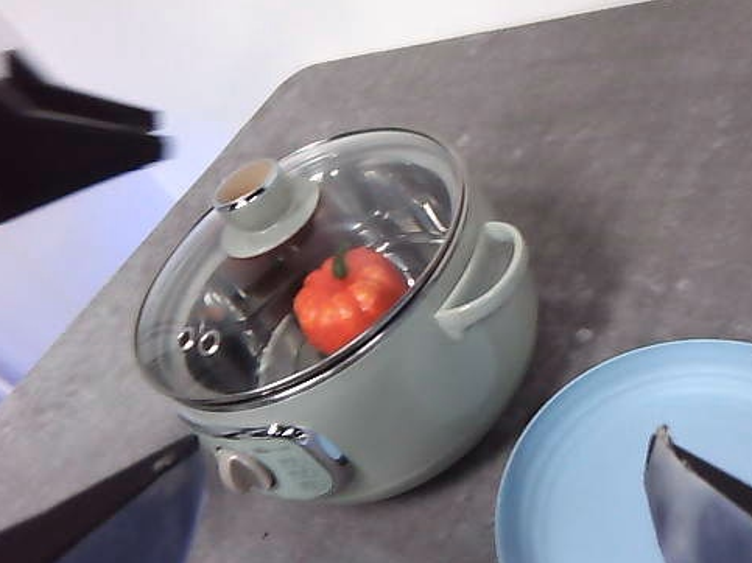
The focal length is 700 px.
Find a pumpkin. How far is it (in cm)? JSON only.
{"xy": [349, 299], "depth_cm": 45.4}
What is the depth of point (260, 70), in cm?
107.1
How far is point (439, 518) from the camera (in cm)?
43.9
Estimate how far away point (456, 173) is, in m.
0.422
